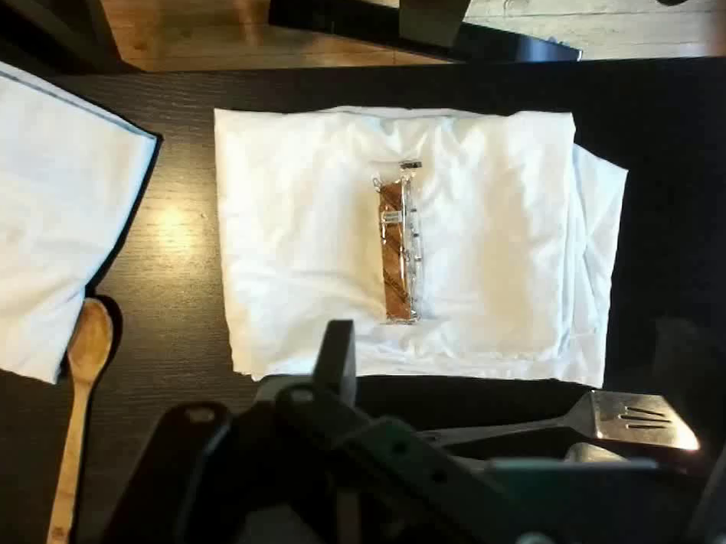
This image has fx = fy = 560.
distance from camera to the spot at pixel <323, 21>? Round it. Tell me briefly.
The depth is 116cm.

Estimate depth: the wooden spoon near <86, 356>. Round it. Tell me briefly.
The depth is 59cm.

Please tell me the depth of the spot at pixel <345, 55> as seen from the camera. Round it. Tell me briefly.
Around 124cm.

